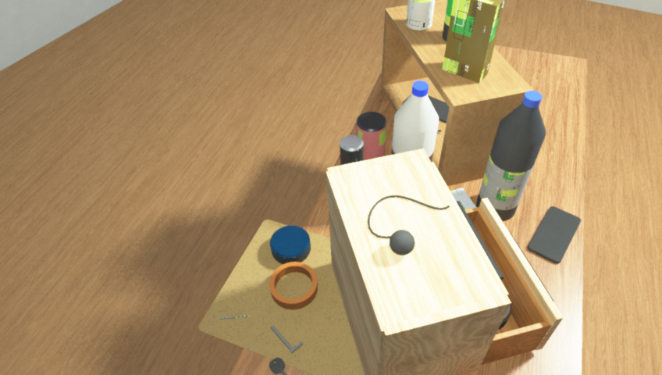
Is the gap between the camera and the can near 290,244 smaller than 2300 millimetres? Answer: Yes
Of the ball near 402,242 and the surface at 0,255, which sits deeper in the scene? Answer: The surface at 0,255
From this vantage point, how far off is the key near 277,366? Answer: 860 millimetres
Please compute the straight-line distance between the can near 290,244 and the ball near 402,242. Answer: 394 millimetres
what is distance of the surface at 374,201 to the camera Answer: 747 millimetres
